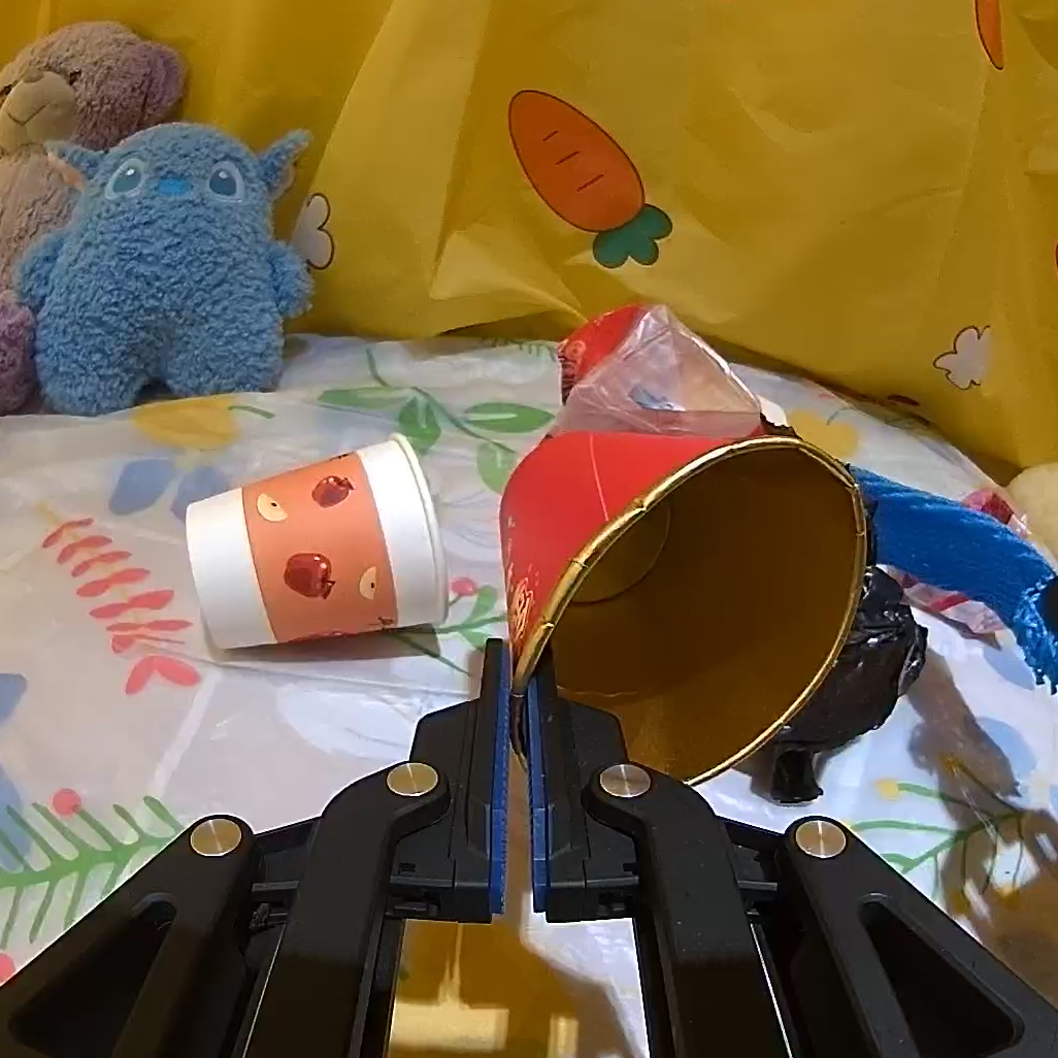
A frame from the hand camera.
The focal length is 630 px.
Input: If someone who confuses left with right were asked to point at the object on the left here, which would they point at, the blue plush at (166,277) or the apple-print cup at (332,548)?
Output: the apple-print cup
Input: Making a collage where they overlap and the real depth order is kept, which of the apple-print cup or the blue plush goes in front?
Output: the apple-print cup
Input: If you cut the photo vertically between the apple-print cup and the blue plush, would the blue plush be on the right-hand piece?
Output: no
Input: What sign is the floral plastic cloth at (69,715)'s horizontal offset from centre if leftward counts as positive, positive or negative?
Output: positive
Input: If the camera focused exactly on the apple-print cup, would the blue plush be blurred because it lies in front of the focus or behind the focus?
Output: behind the focus
